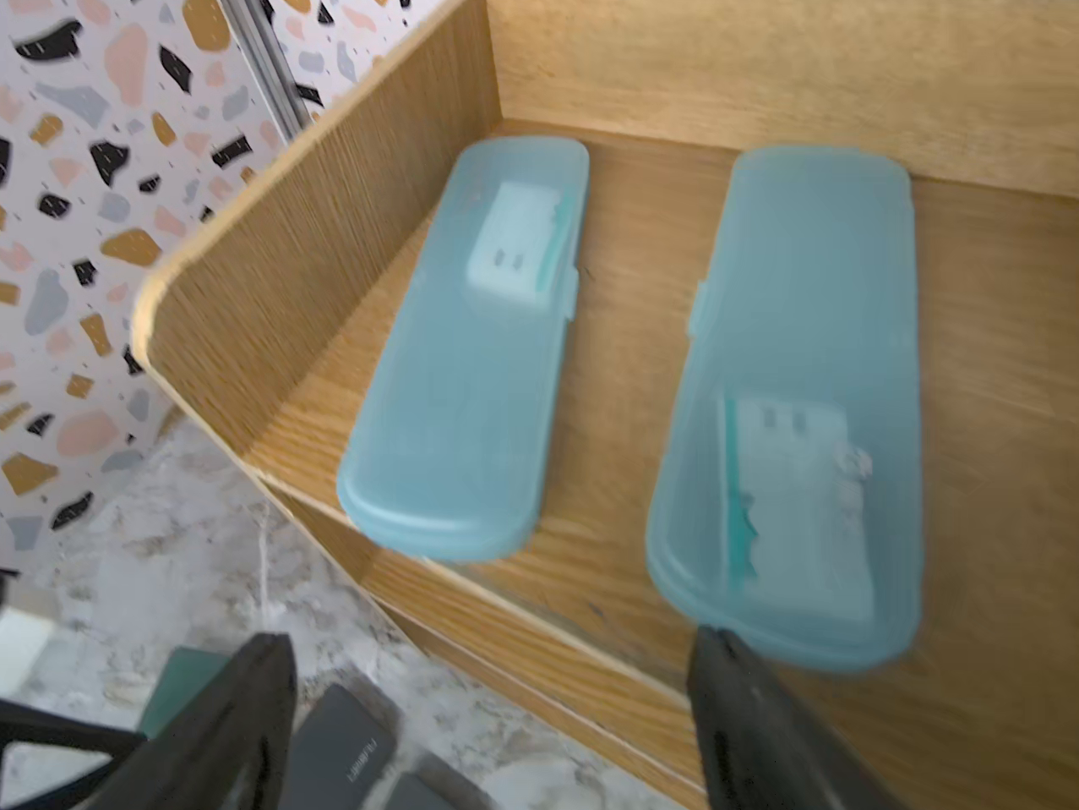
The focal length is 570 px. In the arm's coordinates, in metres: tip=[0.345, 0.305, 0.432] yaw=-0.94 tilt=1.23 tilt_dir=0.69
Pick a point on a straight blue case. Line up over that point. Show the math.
Straight blue case: pixel (794, 395)
Where the gripper would land: (555, 766)
Gap right in the image ≈ 0.092 m
Gap up in the image ≈ 0.096 m
Image right, in the arm's axes = (cos(yaw), sin(yaw)) = (cos(-0.94), sin(-0.94)) = (0.590, -0.808)
Image up, in the arm's axes = (-sin(yaw), cos(yaw)) = (0.808, 0.590)
Move = gap right · image right + gap up · image up = 0.092 · (0.590, -0.808) + 0.096 · (0.808, 0.590) = (0.132, -0.018) m
Target = tip + move = (0.345, 0.305) + (0.132, -0.018) = (0.477, 0.287) m
Length of the move = √(0.132² + (-0.018)²) = 0.133 m
Already lined up (within 0.02 m)? 0.133 ≥ 0.02, so no
